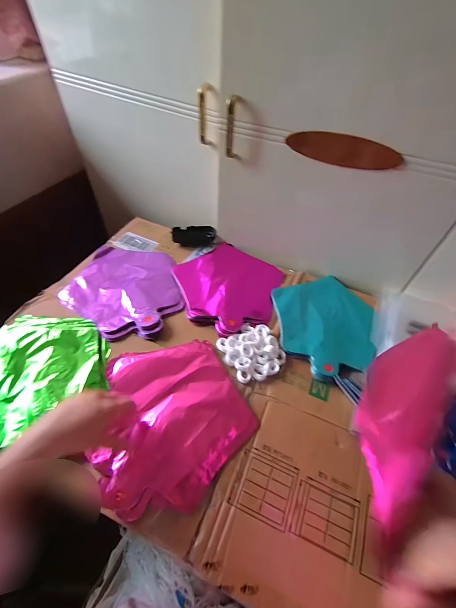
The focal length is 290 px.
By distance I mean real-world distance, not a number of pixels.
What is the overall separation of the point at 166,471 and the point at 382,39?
87.0cm

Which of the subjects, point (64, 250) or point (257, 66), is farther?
point (64, 250)

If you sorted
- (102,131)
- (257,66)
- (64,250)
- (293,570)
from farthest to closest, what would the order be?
(64,250), (102,131), (257,66), (293,570)

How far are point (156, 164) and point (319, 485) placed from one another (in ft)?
2.964

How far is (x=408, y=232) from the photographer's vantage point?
0.592 metres

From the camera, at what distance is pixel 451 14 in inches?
19.48

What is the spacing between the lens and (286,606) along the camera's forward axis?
34.6 centimetres

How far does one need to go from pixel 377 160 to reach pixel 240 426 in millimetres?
506

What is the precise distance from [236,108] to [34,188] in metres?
0.826

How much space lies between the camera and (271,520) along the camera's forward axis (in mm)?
392

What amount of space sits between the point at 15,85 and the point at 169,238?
0.666 m

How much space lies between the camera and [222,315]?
58.0cm

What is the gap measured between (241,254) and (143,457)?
0.499 meters

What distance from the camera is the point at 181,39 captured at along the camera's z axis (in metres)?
1.771

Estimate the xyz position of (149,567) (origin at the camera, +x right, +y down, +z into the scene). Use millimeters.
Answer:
(-130, 434, 471)

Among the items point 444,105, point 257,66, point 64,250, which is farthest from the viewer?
point 64,250

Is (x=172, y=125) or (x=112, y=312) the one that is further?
(x=172, y=125)

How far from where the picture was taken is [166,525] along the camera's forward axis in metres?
0.383

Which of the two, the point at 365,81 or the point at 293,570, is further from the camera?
the point at 365,81

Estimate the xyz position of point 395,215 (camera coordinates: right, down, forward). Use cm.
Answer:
(35.1, -18.5, 59.8)

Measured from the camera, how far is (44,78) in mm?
918

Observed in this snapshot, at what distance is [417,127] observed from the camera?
59.0 cm

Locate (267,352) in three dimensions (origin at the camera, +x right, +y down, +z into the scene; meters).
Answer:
(0.072, 0.088, 0.521)
